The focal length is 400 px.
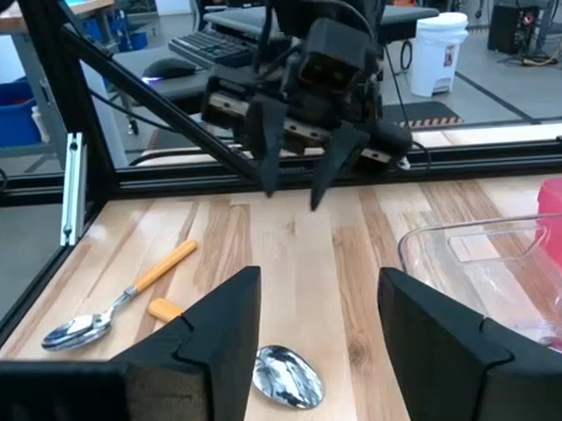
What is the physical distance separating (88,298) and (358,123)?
1.066 feet

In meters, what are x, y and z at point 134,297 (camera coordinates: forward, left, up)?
(0.414, 0.152, -0.090)

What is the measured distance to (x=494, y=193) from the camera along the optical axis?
52.8 cm

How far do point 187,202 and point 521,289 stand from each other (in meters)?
0.420

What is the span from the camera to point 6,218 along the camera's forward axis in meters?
2.328

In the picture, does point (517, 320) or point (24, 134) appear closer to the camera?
point (517, 320)

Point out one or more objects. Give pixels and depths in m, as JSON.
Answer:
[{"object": "spoon bowl", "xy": [290, 374], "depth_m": 0.317}]

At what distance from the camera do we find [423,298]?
8.4 centimetres

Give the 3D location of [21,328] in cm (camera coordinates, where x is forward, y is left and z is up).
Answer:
(38.7, 25.3, -11.5)

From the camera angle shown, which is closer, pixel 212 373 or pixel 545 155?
pixel 212 373

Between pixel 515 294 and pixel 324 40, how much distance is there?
291 mm

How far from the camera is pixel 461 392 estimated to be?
0.213 ft

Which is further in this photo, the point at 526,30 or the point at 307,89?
the point at 526,30

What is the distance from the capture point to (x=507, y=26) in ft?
14.633

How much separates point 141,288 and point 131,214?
17.0 cm

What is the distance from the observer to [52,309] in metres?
0.407

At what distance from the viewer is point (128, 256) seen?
0.473 m

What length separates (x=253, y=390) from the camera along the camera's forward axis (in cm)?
31.3
